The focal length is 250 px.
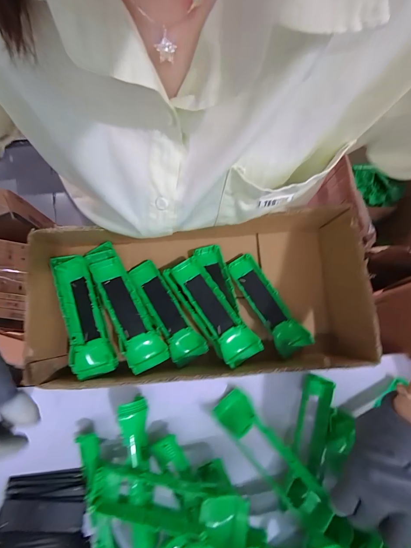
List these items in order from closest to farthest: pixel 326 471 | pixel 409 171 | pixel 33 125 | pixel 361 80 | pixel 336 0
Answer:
pixel 336 0, pixel 361 80, pixel 33 125, pixel 409 171, pixel 326 471

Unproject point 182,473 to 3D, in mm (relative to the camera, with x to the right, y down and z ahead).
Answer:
(-27, 229, 266)

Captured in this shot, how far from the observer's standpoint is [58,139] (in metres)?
0.20

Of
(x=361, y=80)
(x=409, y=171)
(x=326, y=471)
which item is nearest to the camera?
(x=361, y=80)

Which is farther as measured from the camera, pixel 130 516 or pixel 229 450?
pixel 229 450

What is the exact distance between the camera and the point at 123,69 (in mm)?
153

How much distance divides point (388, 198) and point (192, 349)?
101.6 cm

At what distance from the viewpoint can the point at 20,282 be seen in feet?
1.98

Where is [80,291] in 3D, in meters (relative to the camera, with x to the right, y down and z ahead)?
(-0.181, 0.026, 0.356)

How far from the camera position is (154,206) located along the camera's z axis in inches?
9.70

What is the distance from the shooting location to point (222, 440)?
0.32m

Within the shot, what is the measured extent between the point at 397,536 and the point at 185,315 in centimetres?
30.3

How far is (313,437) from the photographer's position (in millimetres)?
315

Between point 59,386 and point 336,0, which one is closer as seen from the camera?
point 336,0

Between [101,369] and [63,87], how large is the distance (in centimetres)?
29.1

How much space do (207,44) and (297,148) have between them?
95 millimetres

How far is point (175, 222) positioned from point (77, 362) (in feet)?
0.72

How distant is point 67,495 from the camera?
0.868ft

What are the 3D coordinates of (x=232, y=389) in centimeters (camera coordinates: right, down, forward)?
(3.6, 16.0, 33.2)

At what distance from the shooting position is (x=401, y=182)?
0.99 meters

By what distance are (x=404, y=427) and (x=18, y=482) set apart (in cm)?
41.5

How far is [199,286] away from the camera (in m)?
0.38
